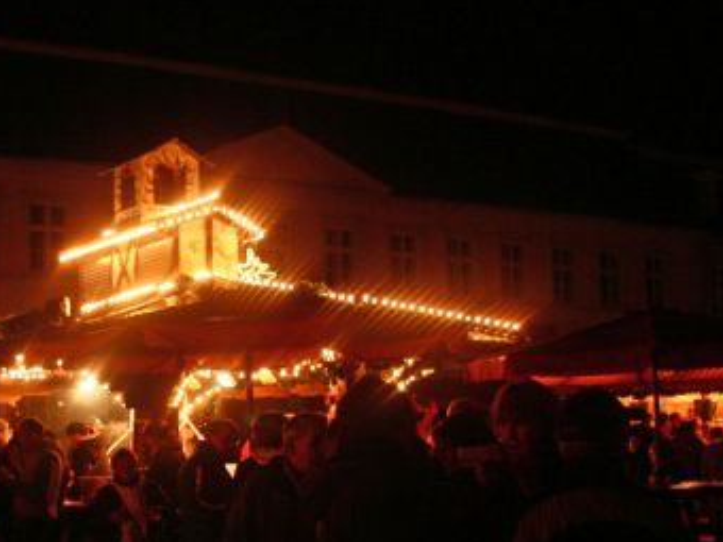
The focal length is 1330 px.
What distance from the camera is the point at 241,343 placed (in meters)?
10.4

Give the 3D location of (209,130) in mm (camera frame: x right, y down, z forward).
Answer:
(-3814, -3508, 33537)

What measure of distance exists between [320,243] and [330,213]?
82cm

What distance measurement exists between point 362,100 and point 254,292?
84.0 feet

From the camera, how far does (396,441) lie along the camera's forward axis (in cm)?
384

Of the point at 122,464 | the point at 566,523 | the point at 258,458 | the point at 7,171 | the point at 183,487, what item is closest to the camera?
the point at 566,523

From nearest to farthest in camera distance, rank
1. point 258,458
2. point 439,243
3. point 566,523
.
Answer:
1. point 566,523
2. point 258,458
3. point 439,243

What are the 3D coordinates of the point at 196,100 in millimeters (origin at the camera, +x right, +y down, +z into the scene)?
(-4181, -4300, 33943)

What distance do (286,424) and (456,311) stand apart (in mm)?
5498

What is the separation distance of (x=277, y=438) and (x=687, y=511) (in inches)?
240

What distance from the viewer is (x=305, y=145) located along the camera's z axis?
34156 millimetres

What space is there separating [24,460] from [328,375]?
307cm

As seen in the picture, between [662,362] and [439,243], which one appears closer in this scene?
[662,362]

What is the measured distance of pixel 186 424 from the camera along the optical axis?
45.9ft

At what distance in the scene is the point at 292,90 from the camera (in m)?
36.0

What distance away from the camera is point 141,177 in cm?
1763

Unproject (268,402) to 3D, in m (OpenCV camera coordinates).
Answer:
(-1.05, 1.49, 15.03)

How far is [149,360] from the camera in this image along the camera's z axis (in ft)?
36.8

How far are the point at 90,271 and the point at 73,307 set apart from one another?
72 centimetres

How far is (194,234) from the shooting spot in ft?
44.9

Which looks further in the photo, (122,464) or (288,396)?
(288,396)

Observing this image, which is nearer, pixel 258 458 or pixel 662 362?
pixel 258 458

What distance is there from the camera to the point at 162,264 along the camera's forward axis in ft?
46.1
